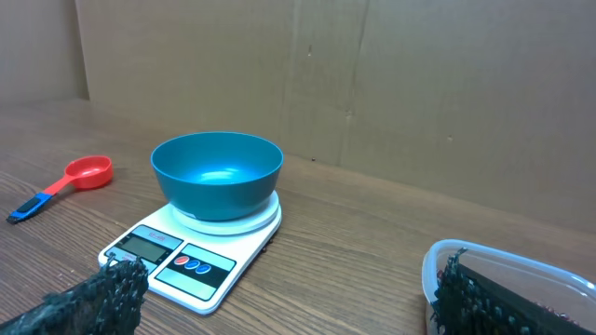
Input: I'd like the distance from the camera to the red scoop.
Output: 44.3 centimeters
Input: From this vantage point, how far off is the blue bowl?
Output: 45.8 centimeters
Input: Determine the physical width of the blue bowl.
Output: 13.8 centimeters
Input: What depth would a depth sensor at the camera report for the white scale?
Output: 32.9 centimeters
